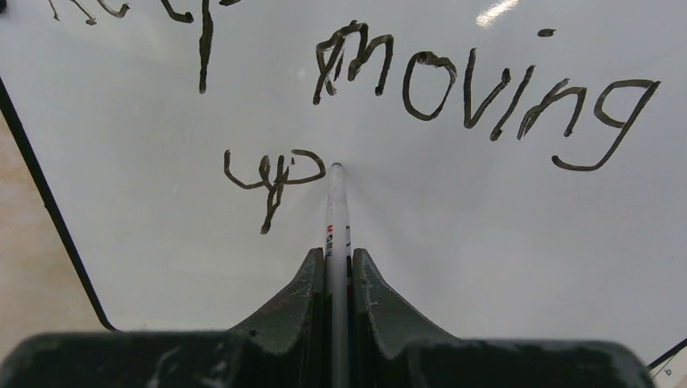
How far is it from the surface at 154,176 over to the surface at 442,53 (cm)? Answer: 14.6
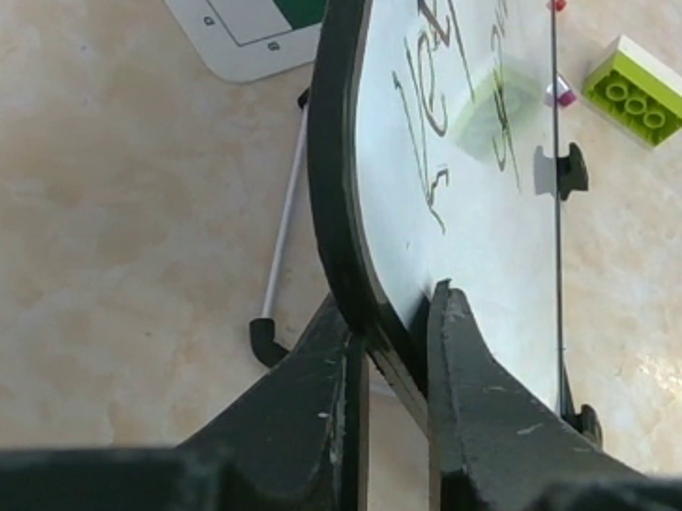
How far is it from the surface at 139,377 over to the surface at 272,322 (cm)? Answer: 5.9
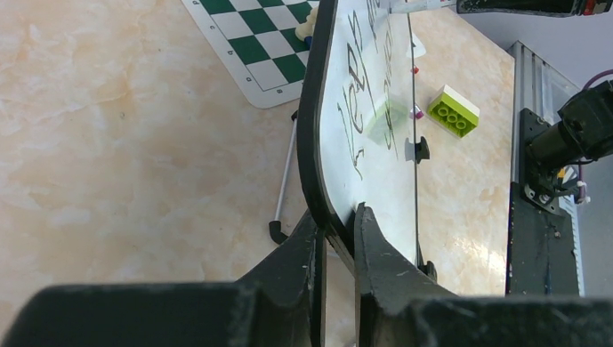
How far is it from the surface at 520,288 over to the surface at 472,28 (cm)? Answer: 49.8
